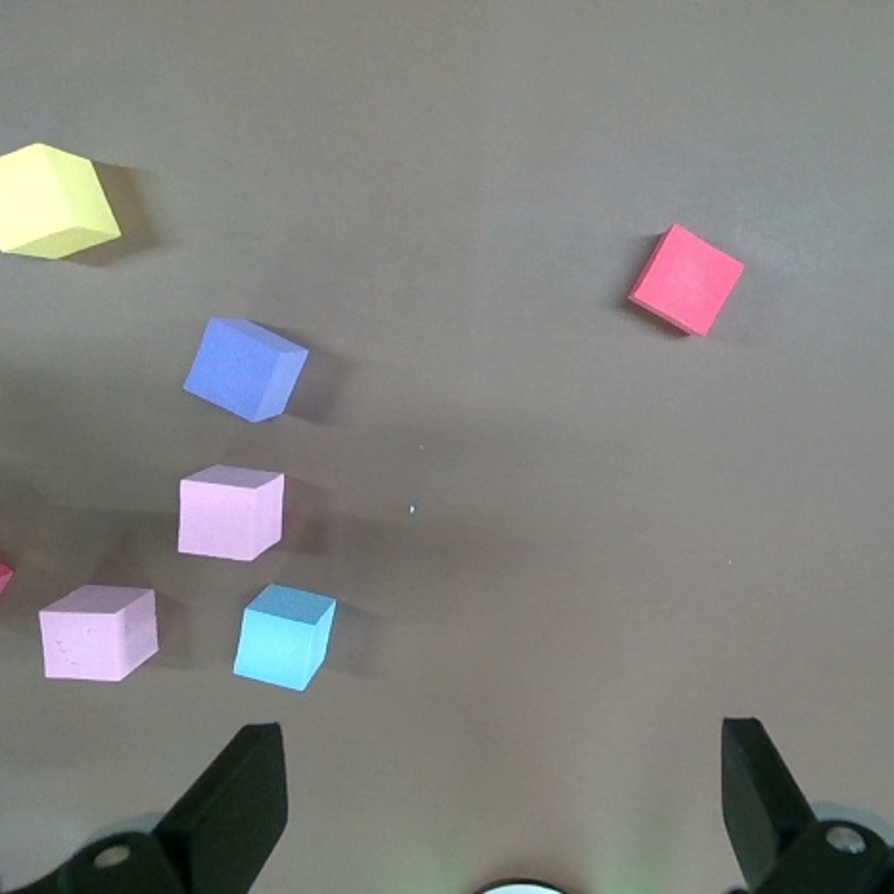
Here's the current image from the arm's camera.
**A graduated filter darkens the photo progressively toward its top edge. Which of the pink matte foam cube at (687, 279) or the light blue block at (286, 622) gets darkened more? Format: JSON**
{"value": "the pink matte foam cube"}

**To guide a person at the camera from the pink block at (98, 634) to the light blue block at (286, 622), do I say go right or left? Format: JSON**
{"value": "right"}

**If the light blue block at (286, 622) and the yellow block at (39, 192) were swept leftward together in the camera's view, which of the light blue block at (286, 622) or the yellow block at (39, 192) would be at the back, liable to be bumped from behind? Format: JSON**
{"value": "the light blue block"}

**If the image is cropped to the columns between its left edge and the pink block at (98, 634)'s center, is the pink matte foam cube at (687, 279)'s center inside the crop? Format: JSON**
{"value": "no"}

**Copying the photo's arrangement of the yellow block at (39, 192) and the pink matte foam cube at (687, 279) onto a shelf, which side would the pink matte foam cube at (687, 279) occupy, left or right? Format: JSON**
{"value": "right"}

